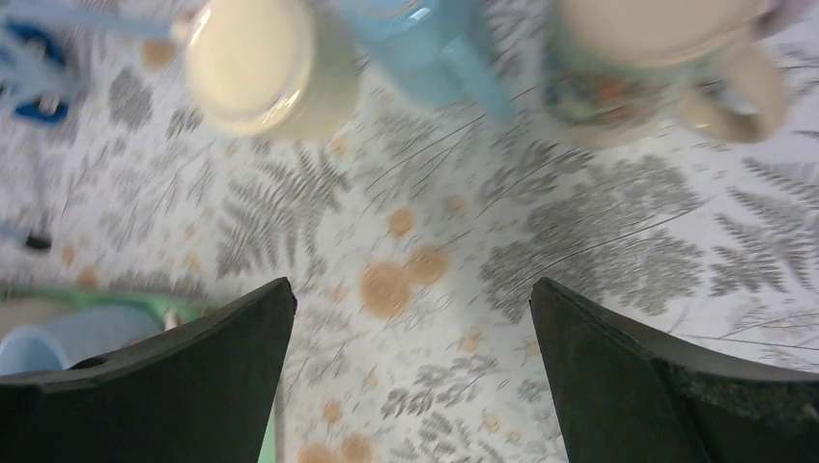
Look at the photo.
[request] Is the blue cup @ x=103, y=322 supposed to come closer to the camera or go farther from the camera to get to the handle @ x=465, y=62?
[reply] closer
[request] Does the blue cup lie to the right of the gripper in the frame?
[reply] no
[request] Would a robot that picked up the blue cup and carried it to the blue mug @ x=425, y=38 need to move it farther from the camera or closer to the camera?
[reply] closer
[request] From the handle, is the gripper toward the left or right edge of the image?
[reply] left
